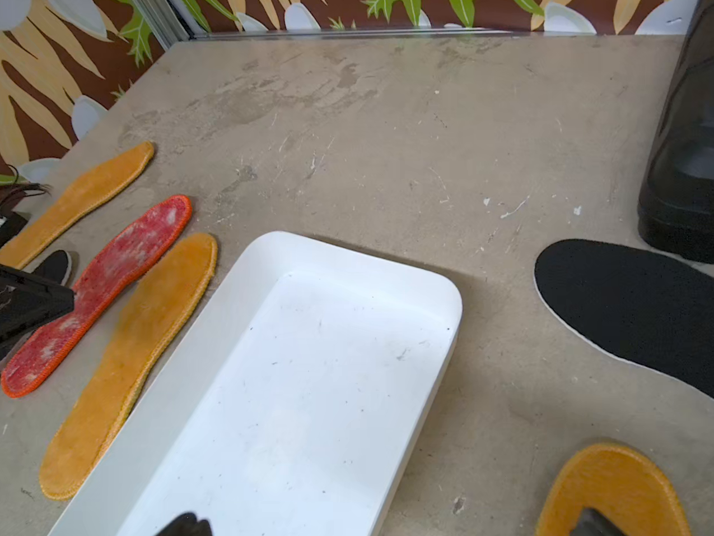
Someone faces the lens and wants the black insole seen at <635, 300>. Starting from the fleecy yellow insole seen at <168, 293>, which way should they reach, their left or right? left
If this photo were flipped top-to-bottom, on which side would the black insole seen at <635, 300> appear, left or right? right
Swinging the camera right or left: which one points it more away from the fleecy yellow insole seen at <168, 293>? right
To shove the fuzzy orange insole seen at <138, 246> toward the middle of the image, which side of it do you press on, left or right? left
